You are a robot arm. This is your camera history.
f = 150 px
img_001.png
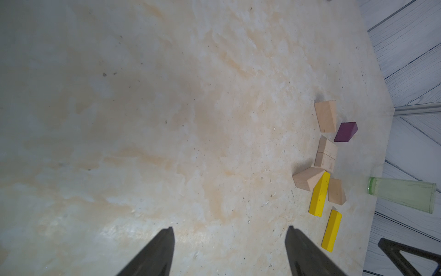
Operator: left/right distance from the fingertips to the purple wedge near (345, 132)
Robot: Right: 28.8cm.
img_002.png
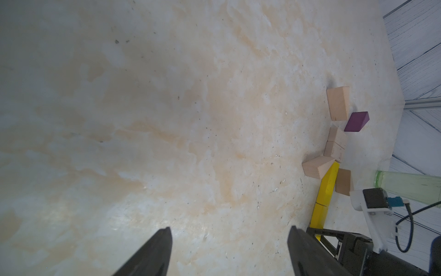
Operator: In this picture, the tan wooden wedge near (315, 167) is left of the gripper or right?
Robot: Right.
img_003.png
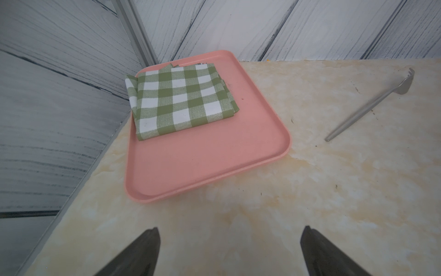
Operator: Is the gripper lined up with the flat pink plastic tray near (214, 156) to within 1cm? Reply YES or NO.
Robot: NO.
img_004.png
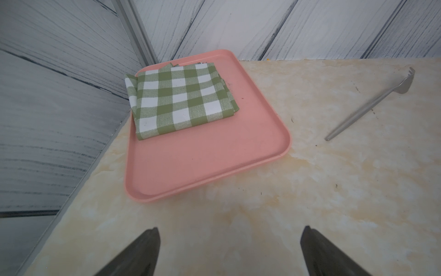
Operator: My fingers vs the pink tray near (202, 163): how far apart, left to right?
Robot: Left: 2.8cm.
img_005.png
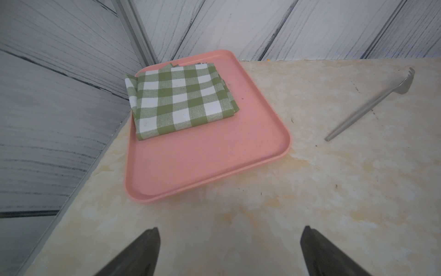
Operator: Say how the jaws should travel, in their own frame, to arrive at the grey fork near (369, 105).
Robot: Right: 22.7cm, then up: 3.0cm, then forward: 17.8cm.
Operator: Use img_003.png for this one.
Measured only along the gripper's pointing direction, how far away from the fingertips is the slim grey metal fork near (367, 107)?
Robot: 17.3cm.
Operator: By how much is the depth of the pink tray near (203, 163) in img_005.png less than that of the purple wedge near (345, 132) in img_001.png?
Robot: 16.3cm.
